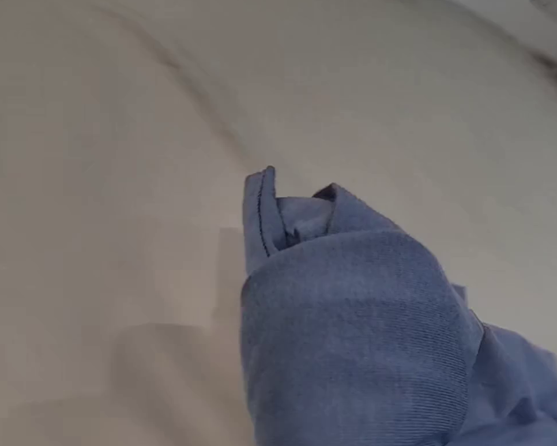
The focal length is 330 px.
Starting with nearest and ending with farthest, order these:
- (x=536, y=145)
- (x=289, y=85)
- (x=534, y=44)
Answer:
(x=289, y=85) → (x=536, y=145) → (x=534, y=44)

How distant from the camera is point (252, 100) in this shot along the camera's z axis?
264 millimetres

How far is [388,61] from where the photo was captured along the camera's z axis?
380mm

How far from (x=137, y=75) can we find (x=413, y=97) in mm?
277

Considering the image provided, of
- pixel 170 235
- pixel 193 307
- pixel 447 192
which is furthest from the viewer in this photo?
pixel 447 192

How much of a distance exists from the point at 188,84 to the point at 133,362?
215 millimetres

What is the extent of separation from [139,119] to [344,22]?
13.71 inches

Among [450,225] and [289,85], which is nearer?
[450,225]

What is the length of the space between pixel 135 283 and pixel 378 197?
16.6 centimetres

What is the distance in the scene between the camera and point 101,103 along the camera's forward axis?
238mm

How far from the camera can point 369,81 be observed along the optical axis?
33.1 cm

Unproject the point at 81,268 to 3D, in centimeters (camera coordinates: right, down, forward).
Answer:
(-11.0, 1.8, 16.5)

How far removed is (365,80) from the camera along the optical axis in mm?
329

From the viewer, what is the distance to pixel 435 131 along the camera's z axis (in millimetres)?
306

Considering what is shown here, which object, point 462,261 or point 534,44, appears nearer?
point 462,261

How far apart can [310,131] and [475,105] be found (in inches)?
11.30

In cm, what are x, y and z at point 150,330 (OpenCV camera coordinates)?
(-6.6, 4.9, 15.3)

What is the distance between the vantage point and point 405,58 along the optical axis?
16.00 inches

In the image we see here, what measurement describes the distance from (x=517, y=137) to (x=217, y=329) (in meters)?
0.456

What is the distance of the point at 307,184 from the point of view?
0.221 m

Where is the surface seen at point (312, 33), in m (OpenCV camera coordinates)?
(0.028, -0.239, 0.376)

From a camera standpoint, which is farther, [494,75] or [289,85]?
[494,75]

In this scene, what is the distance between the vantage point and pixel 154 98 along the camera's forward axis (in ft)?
0.810
